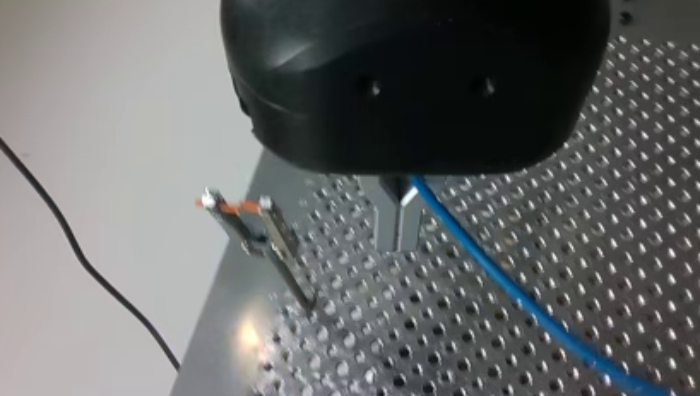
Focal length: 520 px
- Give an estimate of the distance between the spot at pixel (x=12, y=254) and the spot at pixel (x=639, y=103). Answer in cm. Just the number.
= 61.8
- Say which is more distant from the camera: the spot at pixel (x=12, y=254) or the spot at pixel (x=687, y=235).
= spot at pixel (x=12, y=254)
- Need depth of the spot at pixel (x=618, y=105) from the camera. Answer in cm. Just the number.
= 42.9
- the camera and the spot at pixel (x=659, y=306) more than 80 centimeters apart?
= No
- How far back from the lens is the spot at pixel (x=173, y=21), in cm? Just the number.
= 57.9
